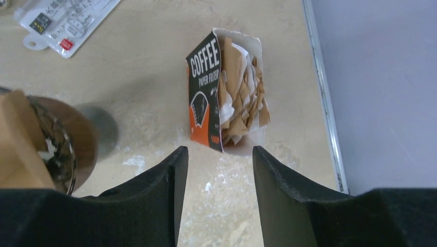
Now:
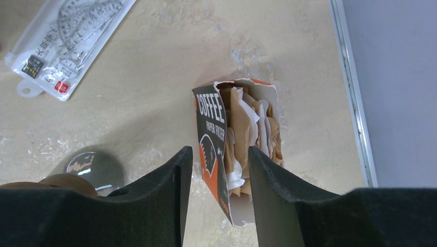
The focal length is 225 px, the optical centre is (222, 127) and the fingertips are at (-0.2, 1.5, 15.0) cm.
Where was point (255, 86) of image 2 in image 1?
[243, 40]
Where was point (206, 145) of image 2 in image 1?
[197, 103]
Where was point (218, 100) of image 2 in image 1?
[214, 46]
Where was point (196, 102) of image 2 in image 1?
[189, 69]
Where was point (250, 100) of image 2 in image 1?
[241, 46]
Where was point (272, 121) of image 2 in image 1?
[256, 68]
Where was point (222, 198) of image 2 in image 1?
[213, 134]
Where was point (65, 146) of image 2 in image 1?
[63, 101]
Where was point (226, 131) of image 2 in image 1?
[220, 70]
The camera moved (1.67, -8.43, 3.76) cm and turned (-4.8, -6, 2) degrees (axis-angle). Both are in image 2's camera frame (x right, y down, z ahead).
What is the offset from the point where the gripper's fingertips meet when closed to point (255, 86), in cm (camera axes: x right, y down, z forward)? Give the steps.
In image 1: (243, 40)
Lens distortion: small
Corrected for the turn = (243, 40) rotated by (4.8, 6, -2) degrees = (265, 15)
Parallax in y = 15 - 86 = -71 px
Pixels from centre = 15 - 127 = -112 px
Depth = (focal length * move down - pixels from centre * move ahead) / parallax = (225 * (-8.43) - (-112) * 3.76) / (-71) = (-1896.75 - (-421.12)) / (-71) = -1475.63 / (-71) = 20.8 cm
Right of the camera = (x - centre x) * depth / focal length = (255 - 222) * 20.8 / 225 = 3.1 cm
Down from the camera = (y - centre y) * depth / focal length = (86 - 127) * 20.8 / 225 = -3.8 cm
From the fingertips = (right, down, depth) - fingertips = (3.1, -3.8, 20.8) - (-0.2, 1.5, 15.0) = (3.3, -5.3, 5.8) cm
Between the fingers? no
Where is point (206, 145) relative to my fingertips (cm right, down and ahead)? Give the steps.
In image 1: (197, 103)
Lens distortion: small
Corrected for the turn = (197, 103) rotated by (4.8, 6, -2) degrees = (219, 84)
Parallax in y = 84 - 145 = -61 px
Pixels from centre = 84 - 127 = -43 px
Depth = (focal length * move down - pixels from centre * move ahead) / parallax = (225 * (-8.43) - (-43) * 3.76) / (-61) = (-1896.75 - (-161.68)) / (-61) = -1735.07 / (-61) = 28.4 cm
Right of the camera = (x - centre x) * depth / focal length = (206 - 222) * 28.4 / 225 = -2.0 cm
Down from the camera = (y - centre y) * depth / focal length = (145 - 127) * 28.4 / 225 = 2.3 cm
From the fingertips = (right, down, depth) - fingertips = (-2.0, 2.3, 28.4) - (-0.2, 1.5, 15.0) = (-1.8, 0.8, 13.4) cm
Between the fingers? no
